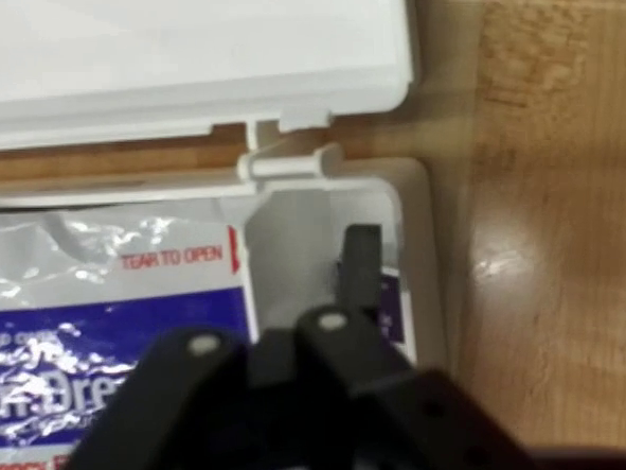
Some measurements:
Out of the white box seen at (x=426, y=268) and pixel (x=369, y=352), the one further from the camera is the white box seen at (x=426, y=268).
From the viewpoint of this photo, the shiny white packet seen at (x=27, y=396) is 22 cm away.
Measured in 3D, the distance from the table seen at (x=620, y=76) to the white box seen at (x=426, y=268) is 7 cm.
The table seen at (x=620, y=76) lies at roughly 18 cm from the camera.
Pixel (x=262, y=37) is at a depth of 21 cm.
From the lens, pixel (x=454, y=49) is about 20 cm away.
